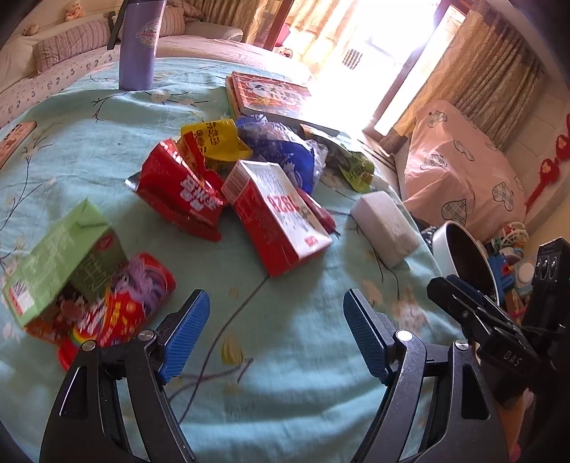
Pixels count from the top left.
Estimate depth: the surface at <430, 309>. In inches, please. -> 7.5 in.
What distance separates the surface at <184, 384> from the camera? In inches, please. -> 3.9 in.
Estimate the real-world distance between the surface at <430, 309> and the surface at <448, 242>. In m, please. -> 0.208 m.
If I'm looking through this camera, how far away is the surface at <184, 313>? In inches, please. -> 3.4 in.
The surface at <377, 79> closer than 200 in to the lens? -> Yes.
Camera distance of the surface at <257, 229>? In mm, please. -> 152 mm.
